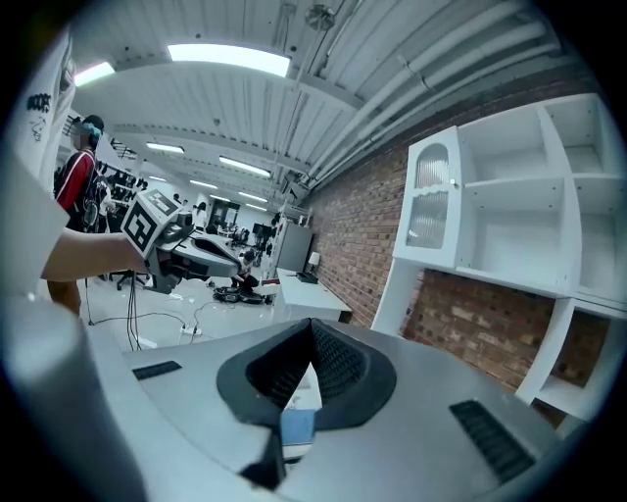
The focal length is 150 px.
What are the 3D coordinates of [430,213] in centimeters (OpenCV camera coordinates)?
(52.8, -16.3, 54.7)

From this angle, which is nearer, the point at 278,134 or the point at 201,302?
the point at 201,302

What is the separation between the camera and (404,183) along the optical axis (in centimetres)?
106.8

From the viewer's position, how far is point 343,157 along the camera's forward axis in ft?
6.138

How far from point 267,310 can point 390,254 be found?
2.052 m

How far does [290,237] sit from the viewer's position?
263.8 centimetres

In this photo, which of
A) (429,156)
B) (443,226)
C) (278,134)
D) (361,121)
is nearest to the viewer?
(443,226)

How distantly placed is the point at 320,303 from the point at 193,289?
222.4cm

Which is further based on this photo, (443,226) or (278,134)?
(278,134)

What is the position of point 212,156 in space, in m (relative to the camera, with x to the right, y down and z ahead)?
(-2.787, -2.593, 3.231)

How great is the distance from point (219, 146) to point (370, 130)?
292.3 centimetres

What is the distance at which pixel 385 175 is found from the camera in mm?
1304

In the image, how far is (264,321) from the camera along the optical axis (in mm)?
1950

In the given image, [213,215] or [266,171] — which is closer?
[266,171]

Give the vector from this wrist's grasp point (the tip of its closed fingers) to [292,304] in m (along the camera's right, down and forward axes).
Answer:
(-0.155, 0.391, 1.042)

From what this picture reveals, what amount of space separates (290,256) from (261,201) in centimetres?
271.5

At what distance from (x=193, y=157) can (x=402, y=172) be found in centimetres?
539.5

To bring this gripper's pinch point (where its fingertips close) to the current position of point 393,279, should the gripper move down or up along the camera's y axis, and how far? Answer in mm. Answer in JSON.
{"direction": "down", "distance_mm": 103}

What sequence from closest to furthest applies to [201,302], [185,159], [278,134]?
[201,302]
[278,134]
[185,159]

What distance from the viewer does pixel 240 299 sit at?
2235mm

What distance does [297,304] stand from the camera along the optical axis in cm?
116.3

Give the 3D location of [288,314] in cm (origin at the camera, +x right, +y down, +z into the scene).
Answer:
(-20.8, 56.3, 121.5)

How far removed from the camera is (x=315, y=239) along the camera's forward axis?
2695mm

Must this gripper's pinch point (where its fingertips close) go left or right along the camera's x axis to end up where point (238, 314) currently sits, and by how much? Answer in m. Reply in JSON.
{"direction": "left", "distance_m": 1.053}

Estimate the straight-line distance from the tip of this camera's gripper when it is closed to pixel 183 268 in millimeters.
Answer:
214

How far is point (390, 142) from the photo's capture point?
1295 mm

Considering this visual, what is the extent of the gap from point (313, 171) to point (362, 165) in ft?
3.387
